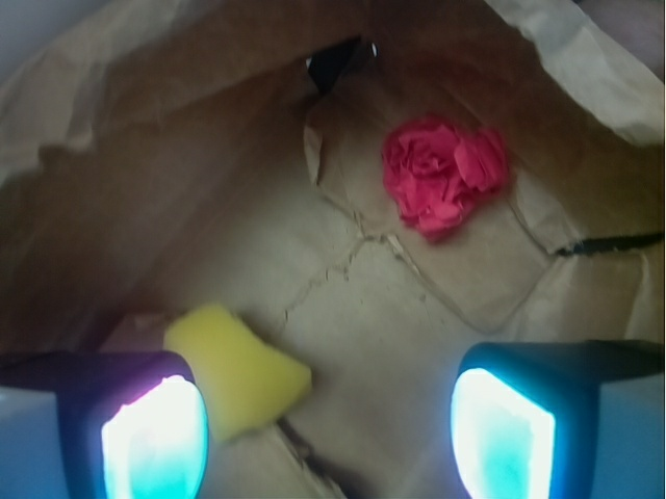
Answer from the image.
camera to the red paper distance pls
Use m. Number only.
0.170
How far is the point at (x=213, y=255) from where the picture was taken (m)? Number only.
0.199
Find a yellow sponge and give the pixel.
(x=237, y=367)
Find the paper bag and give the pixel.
(x=157, y=155)
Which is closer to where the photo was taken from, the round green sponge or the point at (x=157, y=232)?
not in view
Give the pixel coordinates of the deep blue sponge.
not in frame
